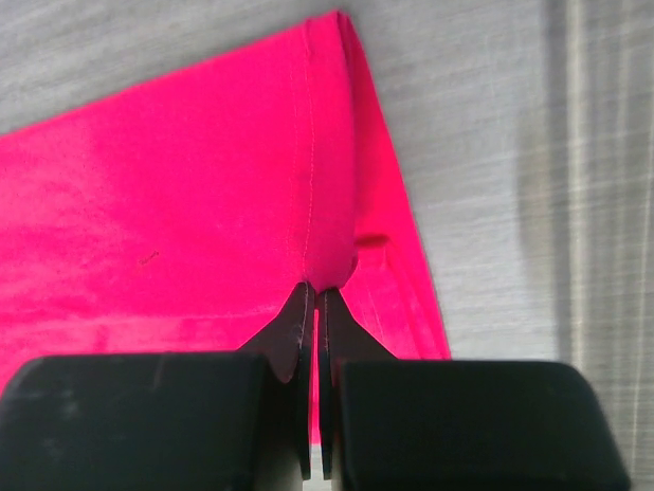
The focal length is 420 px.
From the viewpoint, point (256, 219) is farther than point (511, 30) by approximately 46 mm.
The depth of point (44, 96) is 195 mm.
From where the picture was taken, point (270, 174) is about 184 mm away.
